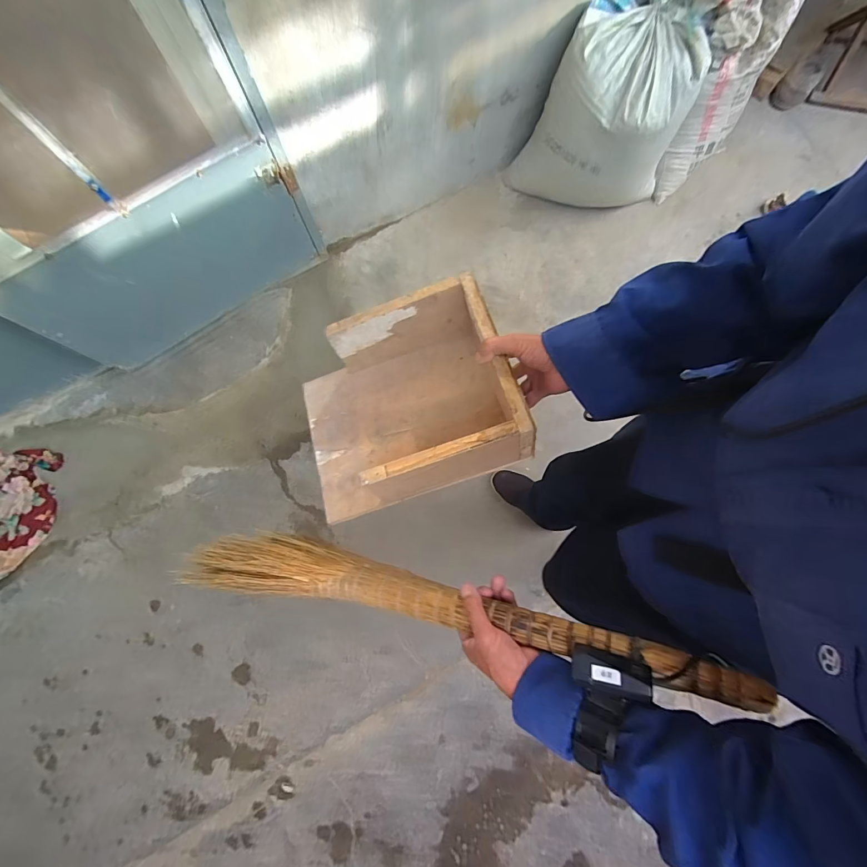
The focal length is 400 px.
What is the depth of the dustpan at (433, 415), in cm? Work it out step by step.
Edge pixels: (309, 432), (510, 366)
Physical size ≈ 29.2 cm
Size in pixels = sqrt((510 - 309)^2 + (432 - 366)^2) = 212 px
Depth = focal length * physical size / size in pixels = 400 * 29.2 / 212 = 55.1 cm
